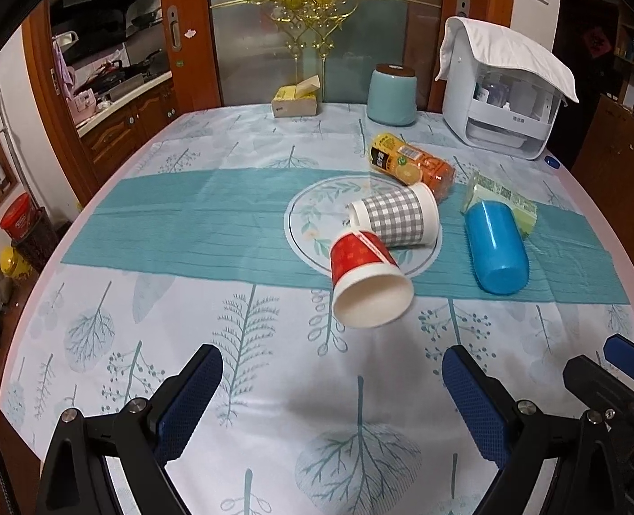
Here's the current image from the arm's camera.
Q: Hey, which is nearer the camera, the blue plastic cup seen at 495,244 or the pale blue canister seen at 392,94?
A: the blue plastic cup
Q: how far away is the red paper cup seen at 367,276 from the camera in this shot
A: 20.8 centimeters
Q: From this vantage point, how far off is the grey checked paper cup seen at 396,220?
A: 27.4 centimeters
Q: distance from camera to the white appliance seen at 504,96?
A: 41.8 centimeters
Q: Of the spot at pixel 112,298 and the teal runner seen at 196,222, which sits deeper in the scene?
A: the teal runner seen at 196,222
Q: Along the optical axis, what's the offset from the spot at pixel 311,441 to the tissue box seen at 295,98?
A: 37.9 centimeters
